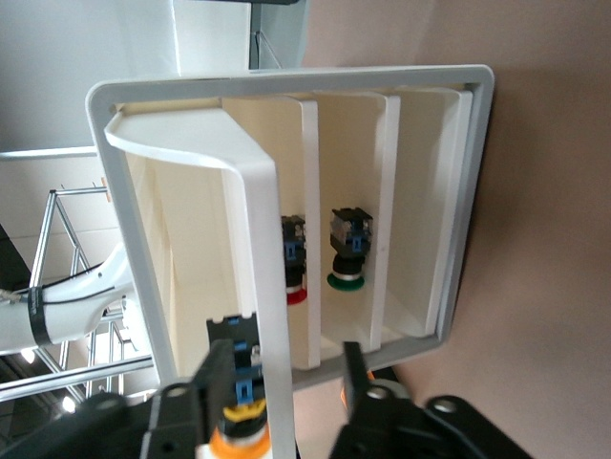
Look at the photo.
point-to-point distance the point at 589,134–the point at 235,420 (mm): 281
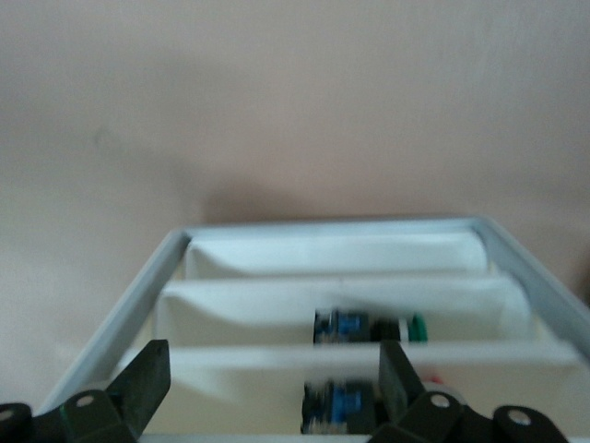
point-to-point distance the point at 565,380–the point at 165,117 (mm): 325
